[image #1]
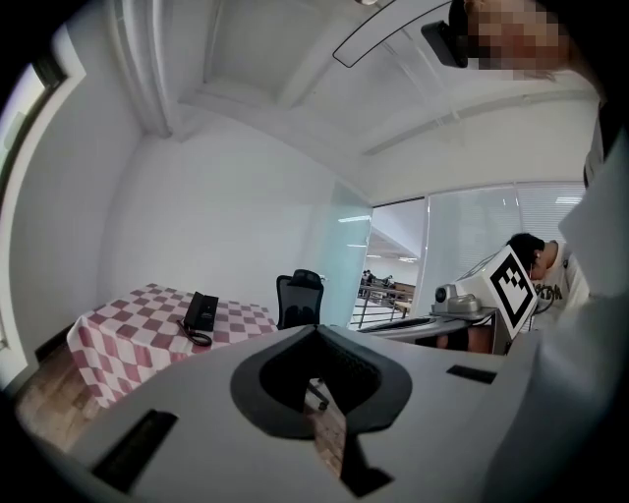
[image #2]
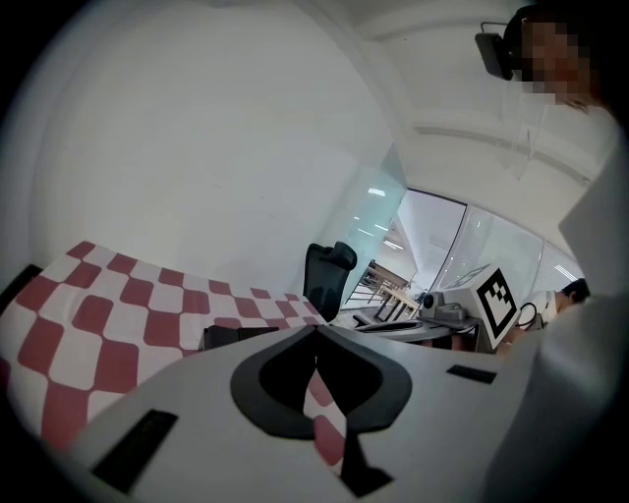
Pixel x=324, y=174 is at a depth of 4 feet.
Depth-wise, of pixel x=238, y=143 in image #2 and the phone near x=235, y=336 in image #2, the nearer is the phone near x=235, y=336 in image #2.
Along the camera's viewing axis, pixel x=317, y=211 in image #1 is 6 feet out.
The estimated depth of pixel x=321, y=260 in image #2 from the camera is 3 feet.
